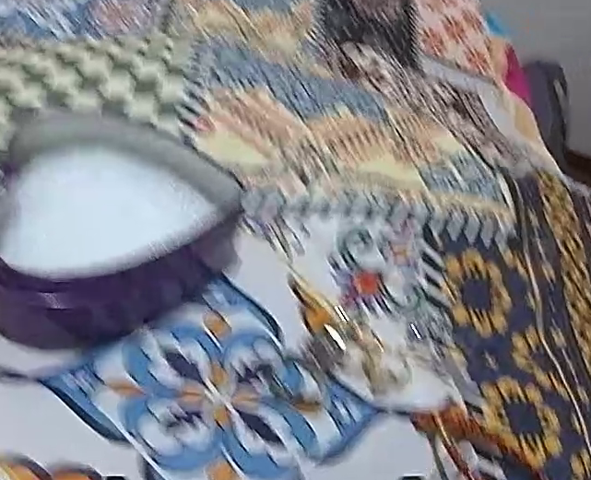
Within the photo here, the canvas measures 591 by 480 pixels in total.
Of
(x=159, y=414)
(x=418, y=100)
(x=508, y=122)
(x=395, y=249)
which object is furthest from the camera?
(x=508, y=122)

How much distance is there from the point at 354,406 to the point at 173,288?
0.247 feet

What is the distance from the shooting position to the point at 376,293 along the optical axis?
0.805ft

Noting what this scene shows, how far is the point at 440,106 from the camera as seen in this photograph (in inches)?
24.91

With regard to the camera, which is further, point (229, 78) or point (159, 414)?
point (229, 78)

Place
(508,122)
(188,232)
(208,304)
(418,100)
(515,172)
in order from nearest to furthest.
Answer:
1. (188,232)
2. (208,304)
3. (515,172)
4. (418,100)
5. (508,122)

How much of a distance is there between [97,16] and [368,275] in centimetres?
44.6

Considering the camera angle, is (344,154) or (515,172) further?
(515,172)

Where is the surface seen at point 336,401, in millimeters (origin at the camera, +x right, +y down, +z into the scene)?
(14, 55, 190)

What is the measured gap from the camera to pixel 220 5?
0.60m

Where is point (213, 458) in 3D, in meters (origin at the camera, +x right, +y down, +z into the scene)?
(-0.024, 0.063, 0.154)

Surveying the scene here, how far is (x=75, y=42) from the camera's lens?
0.30 metres

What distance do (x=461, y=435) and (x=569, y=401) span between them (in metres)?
0.07

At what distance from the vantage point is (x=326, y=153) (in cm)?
27.5

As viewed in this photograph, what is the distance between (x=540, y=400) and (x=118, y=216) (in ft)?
0.62

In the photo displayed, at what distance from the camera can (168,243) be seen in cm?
17.7

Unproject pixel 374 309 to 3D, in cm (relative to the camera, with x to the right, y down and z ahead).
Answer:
(3.4, 2.9, 23.8)

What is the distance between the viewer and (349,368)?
0.20m

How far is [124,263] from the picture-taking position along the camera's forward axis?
166mm

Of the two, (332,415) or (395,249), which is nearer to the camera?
(332,415)

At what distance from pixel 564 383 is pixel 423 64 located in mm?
529

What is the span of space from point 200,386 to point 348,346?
0.210ft

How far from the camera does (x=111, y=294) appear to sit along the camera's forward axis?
0.560 feet
